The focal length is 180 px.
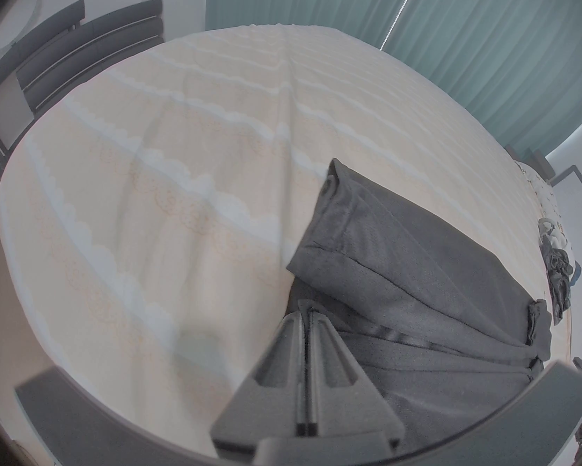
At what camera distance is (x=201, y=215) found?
0.106 metres

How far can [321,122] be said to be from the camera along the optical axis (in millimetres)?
172

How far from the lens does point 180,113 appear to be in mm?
139

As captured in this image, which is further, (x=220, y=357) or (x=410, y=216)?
(x=410, y=216)

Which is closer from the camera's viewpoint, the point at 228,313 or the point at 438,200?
the point at 228,313

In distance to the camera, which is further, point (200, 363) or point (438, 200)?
point (438, 200)

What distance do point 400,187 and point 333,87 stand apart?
19.0 centimetres

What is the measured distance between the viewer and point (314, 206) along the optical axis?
0.127 m

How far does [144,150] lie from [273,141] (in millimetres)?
108

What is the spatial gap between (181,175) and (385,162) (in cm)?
19.0

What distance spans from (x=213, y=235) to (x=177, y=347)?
0.208 ft

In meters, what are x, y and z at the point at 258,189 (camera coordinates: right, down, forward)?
(-0.023, -0.030, 0.121)

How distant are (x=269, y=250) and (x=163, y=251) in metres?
0.062

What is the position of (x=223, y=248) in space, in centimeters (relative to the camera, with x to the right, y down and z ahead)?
(-3.8, 0.9, 10.1)

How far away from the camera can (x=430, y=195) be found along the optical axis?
16.7 centimetres

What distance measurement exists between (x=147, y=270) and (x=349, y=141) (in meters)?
0.201

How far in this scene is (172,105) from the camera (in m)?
0.142

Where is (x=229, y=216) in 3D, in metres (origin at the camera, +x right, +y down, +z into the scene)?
(-0.038, -0.010, 0.109)

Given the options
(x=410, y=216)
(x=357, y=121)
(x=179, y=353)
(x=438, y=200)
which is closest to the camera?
(x=179, y=353)

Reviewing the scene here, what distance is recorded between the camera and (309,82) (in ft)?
0.692

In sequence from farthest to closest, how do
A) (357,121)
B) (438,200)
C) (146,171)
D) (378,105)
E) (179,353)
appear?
(378,105)
(357,121)
(438,200)
(146,171)
(179,353)

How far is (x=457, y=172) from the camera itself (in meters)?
0.213

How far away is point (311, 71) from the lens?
0.234 metres
